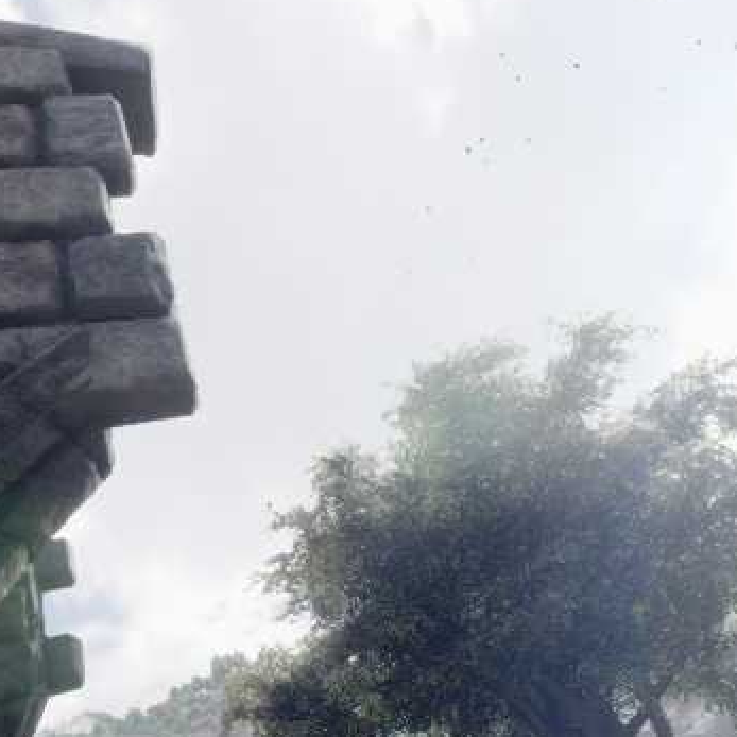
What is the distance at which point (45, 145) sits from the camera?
2.89 m

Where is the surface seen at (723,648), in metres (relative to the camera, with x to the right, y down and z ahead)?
(5.46, 4.39, 10.28)

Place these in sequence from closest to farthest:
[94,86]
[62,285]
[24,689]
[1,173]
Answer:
1. [62,285]
2. [1,173]
3. [94,86]
4. [24,689]

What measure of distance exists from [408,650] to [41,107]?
10.0 meters

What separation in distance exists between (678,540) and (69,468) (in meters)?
8.64

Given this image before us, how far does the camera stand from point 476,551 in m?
9.71

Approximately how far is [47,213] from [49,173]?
0.79 ft

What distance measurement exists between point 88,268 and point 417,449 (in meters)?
9.75

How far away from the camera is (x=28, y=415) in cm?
199

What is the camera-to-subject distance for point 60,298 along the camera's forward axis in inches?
92.5

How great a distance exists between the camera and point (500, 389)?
514 inches

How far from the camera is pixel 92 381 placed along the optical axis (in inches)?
82.9

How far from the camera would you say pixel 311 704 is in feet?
93.8

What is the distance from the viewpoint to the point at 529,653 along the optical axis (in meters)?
9.51

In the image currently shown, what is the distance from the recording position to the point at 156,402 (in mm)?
2170

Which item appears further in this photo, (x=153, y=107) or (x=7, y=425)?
(x=153, y=107)

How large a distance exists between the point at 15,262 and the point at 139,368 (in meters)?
0.64

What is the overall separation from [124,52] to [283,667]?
110 ft

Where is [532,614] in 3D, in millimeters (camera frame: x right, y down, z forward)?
(2173, 3333, 8799)

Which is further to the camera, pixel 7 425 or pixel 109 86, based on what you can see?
pixel 109 86

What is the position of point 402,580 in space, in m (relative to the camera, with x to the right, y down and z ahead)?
(0.53, 3.44, 10.49)

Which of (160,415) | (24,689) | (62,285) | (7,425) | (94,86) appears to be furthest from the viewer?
(24,689)

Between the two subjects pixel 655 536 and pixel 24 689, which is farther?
pixel 655 536
